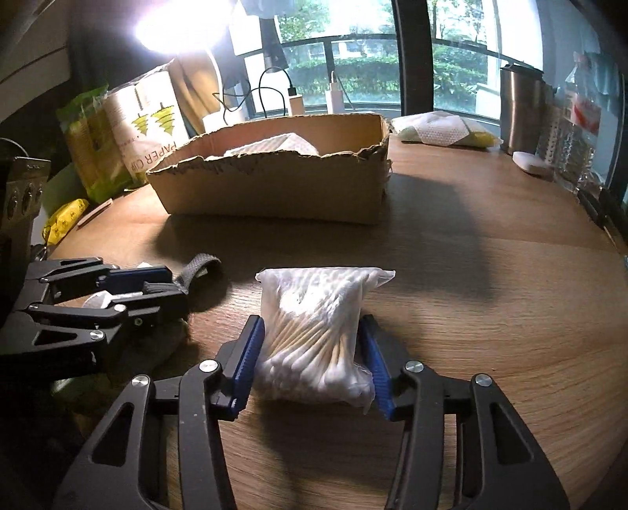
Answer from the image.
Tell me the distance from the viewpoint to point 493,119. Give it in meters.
The depth is 1.326 meters.
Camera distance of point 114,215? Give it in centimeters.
Roughly 32.1 centimeters from the viewpoint.
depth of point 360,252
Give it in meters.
Around 0.178 meters.
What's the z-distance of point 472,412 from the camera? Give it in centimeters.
About 5.2 centimeters.
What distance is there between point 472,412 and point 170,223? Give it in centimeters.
31.4 centimeters
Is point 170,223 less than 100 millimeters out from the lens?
no
